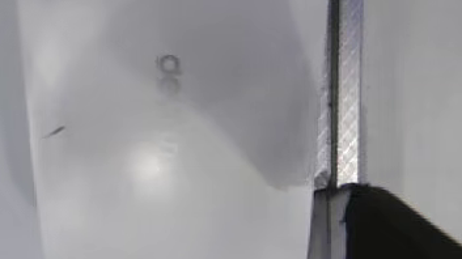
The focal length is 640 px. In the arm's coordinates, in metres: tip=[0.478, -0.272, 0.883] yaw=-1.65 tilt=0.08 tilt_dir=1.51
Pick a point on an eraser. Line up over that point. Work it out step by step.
Eraser: at (172, 66)
Where the gripper would land: (162, 156)
Error right in the picture ≈ 0.002 m
Error up in the picture ≈ 0.021 m
Picture right, in the arm's axes = (cos(yaw), sin(yaw)) = (cos(-1.65), sin(-1.65)) = (-0.079, -0.997)
Picture up, in the arm's axes = (-sin(yaw), cos(yaw)) = (0.997, -0.079)
Move = error right * picture right + error up * picture up = 0.002 * (-0.079, -0.997) + 0.021 * (0.997, -0.079) = (0.021, -0.004) m
Goal = tip + move = (0.478, -0.272) + (0.021, -0.004) = (0.499, -0.276) m
Length of the move = sqrt(0.021^2 + (-0.004)^2) = 0.021 m
Lined up to begin with (within 0.02 m)? 0.021 >= 0.02, so no
